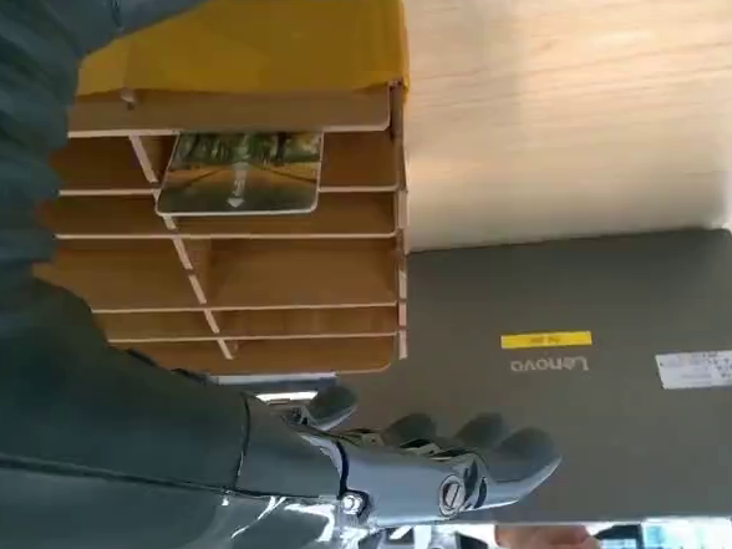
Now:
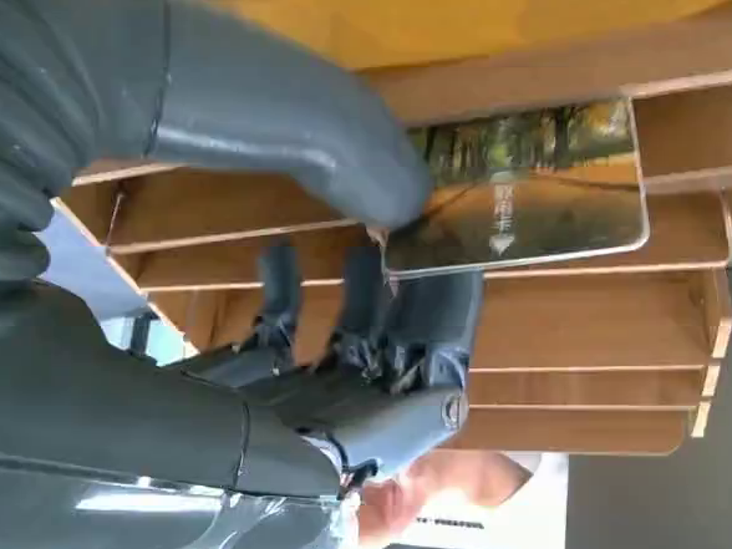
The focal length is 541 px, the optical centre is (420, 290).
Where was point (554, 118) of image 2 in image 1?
[278, 136]
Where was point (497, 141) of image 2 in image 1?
[241, 144]
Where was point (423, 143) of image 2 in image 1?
[193, 139]
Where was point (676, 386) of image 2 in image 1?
[382, 319]
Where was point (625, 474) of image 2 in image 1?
[373, 402]
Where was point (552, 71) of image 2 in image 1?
[277, 110]
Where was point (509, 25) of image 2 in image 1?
[253, 77]
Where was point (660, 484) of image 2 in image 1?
[397, 406]
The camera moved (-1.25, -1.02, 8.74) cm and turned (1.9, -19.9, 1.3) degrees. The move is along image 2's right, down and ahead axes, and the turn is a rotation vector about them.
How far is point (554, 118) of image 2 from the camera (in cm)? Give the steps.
Match in image 1: (278, 136)
Lens distortion: small
Corrected for the turn = (278, 136) rotated by (-1.9, 19.9, -1.3) degrees = (466, 161)
Shift in x = 466 - 554 = -88 px
Pixels from centre = 466 - 420 = 46 px
Depth = (focal length · move right - pixels from centre · move ahead) / shift = (541 · (-1.25) - 46 · 8.74) / (-88) = (-676.25 - 402.04) / (-88) = -1078.29 / (-88) = 12.3 cm
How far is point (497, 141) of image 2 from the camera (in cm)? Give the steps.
Match in image 1: (241, 144)
Lens distortion: small
Corrected for the turn = (241, 144) rotated by (-1.9, 19.9, -1.3) degrees = (433, 172)
Shift in x = 433 - 497 = -64 px
Pixels from centre = 433 - 420 = 13 px
Depth = (focal length · move right - pixels from centre · move ahead) / shift = (541 · (-1.25) - 13 · 8.74) / (-64) = (-676.25 - 113.62) / (-64) = -789.87 / (-64) = 12.3 cm
